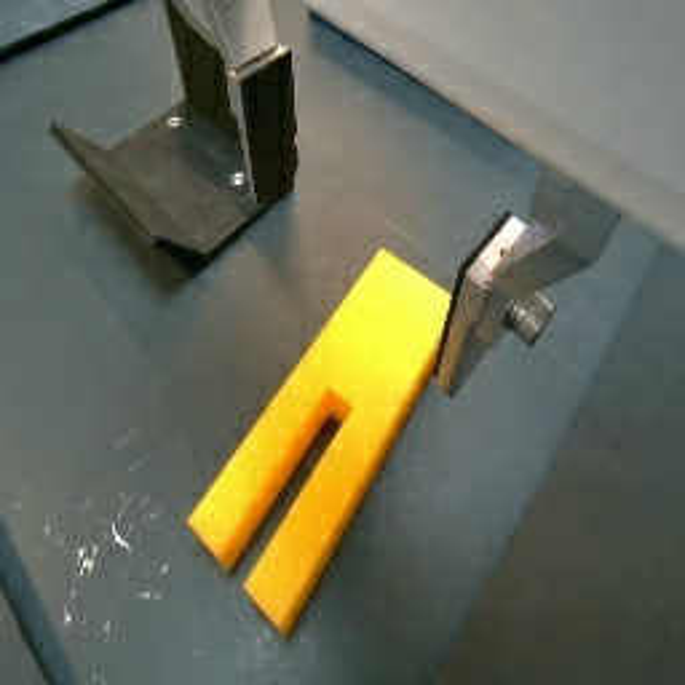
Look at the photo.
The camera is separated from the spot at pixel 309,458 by 20.7 centimetres.
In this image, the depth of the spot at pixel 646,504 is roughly 15.5 centimetres.
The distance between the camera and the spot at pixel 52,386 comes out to 22.6 centimetres.
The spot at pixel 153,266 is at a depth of 26.5 centimetres.
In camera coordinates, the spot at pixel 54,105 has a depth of 34.5 centimetres.
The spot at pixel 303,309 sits 24.9 centimetres from the camera.
